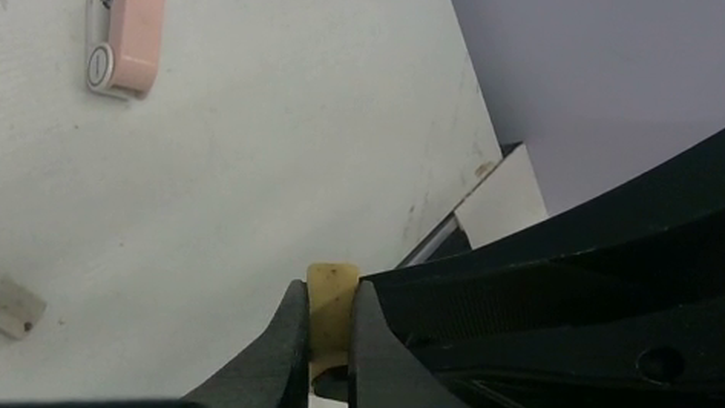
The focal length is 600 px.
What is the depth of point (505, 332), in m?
0.162
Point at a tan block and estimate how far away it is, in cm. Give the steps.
Pixel: (328, 289)
Endpoints: (332, 263), (332, 370)
Span in the image = 370 − 263 = 107 px
True span ≈ 2.5 cm
Distance = focal length × true span ÷ span in the image = 600 × 2.5 ÷ 107 = 14.0 cm
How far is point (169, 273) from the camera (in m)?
0.346
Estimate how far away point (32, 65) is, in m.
0.299
